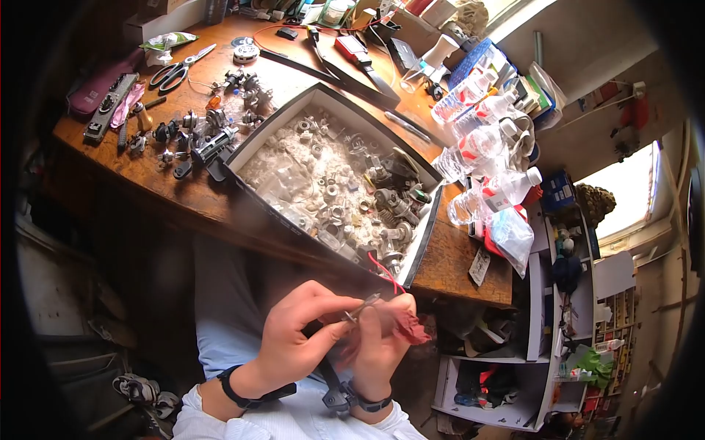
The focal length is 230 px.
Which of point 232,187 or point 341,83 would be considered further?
point 341,83

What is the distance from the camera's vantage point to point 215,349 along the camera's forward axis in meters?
0.358

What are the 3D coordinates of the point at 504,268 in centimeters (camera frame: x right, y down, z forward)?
(41.7, 14.0, 55.5)

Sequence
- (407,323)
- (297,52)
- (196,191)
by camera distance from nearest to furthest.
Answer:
1. (407,323)
2. (196,191)
3. (297,52)

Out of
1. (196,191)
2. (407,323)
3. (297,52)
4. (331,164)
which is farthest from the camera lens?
(297,52)

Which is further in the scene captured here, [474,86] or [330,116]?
[474,86]

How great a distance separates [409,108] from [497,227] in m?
0.387

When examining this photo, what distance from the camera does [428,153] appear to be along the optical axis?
1.755 feet

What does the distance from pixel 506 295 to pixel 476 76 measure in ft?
2.028

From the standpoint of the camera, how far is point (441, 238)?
0.458m

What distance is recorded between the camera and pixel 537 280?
0.870m

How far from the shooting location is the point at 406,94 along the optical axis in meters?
0.568

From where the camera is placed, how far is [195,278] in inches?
16.70

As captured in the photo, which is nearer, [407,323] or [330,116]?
[407,323]

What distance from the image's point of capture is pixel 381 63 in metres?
0.566

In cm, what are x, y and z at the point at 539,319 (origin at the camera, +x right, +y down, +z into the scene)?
(90.9, 51.0, 81.1)

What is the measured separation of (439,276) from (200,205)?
0.441m

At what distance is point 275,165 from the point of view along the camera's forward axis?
0.335 meters

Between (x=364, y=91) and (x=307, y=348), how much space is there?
510 mm

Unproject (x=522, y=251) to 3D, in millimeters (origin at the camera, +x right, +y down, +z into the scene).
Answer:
(448, 88, 513)

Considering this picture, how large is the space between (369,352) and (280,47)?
647 mm

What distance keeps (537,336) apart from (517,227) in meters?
0.782

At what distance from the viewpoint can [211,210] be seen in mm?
275
